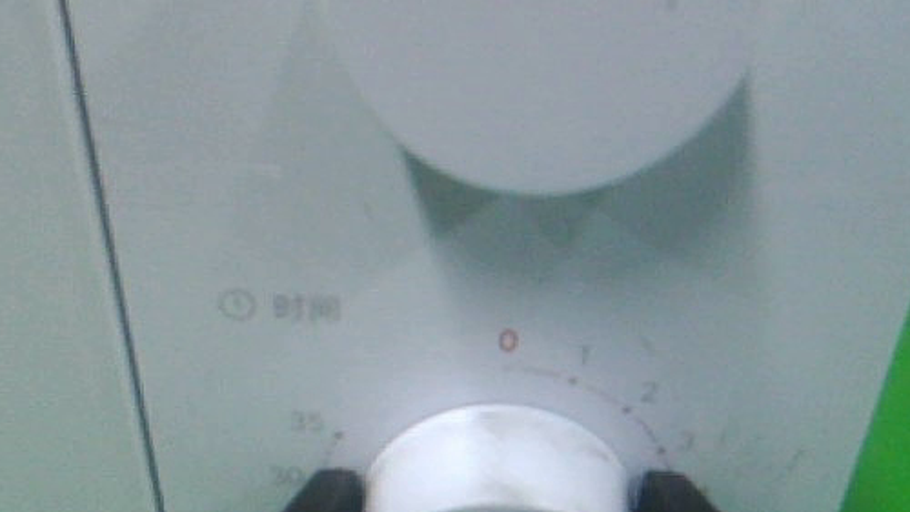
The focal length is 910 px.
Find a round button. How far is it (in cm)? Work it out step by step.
Position in the image: (541, 44)
Opposite edges: (335, 46), (752, 46)
Apparent size = 752 - 335 = 417 px
Actual size ~ 3.4 cm
Distance = focal length * actual size / apparent size = 910 * 3.4 / 417 = 7.4 cm
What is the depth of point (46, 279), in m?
0.104
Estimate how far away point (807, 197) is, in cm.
9.9
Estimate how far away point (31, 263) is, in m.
0.103
